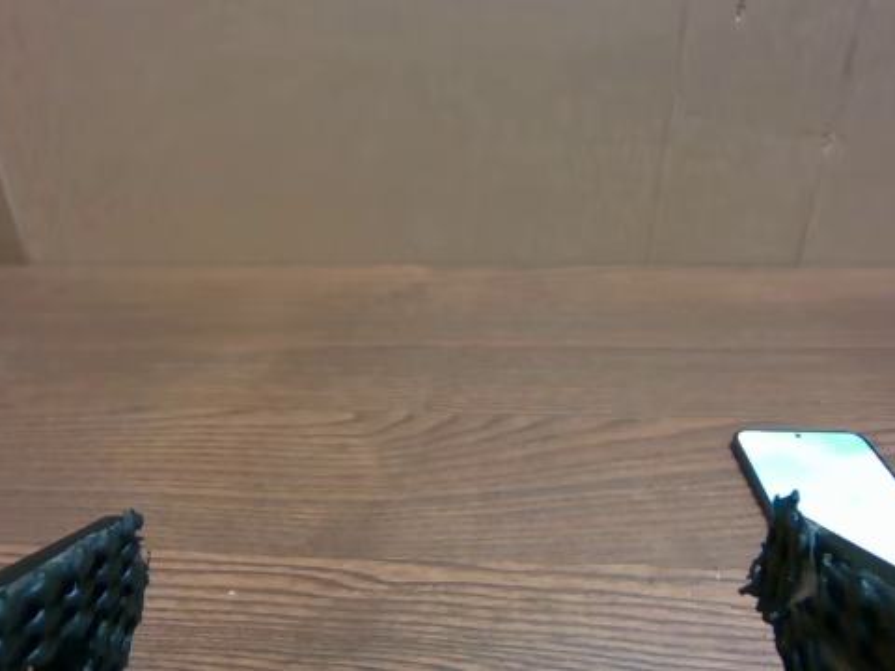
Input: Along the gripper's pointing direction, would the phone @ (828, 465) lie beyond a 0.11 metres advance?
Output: Yes.
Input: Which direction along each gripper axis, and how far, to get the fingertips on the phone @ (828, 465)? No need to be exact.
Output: Right by 0.22 metres, down by 0.14 metres, forward by 0.20 metres.
